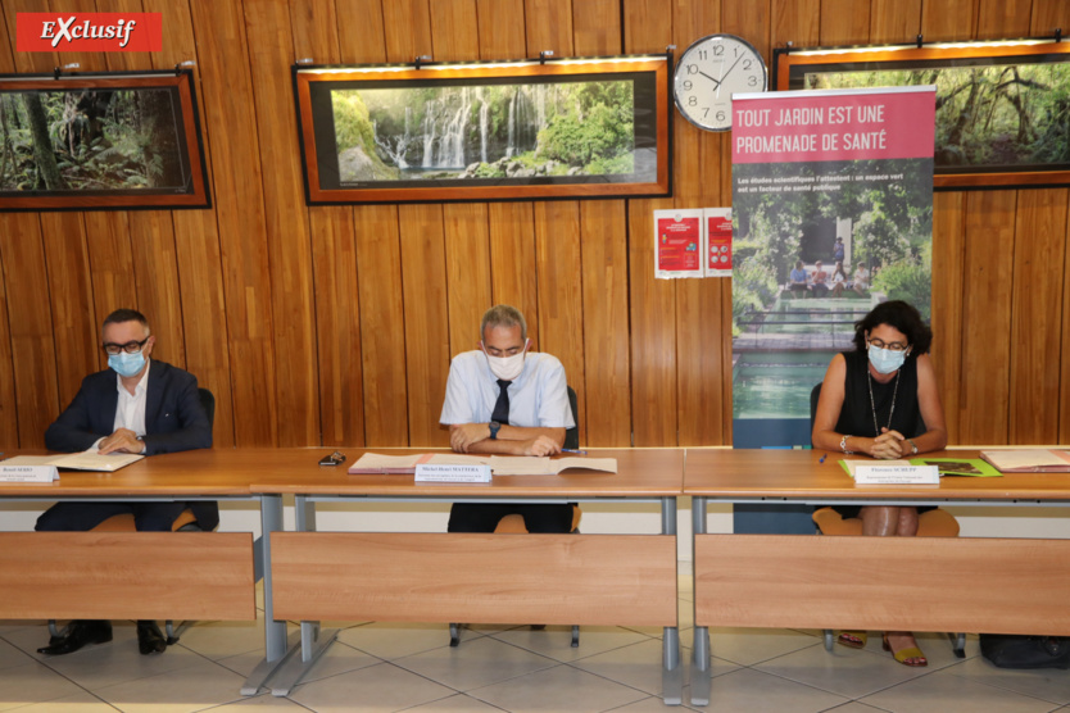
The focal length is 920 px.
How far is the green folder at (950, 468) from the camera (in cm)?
314.1
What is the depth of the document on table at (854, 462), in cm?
317.2
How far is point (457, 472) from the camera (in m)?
3.137
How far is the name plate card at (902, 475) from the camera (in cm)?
297.5
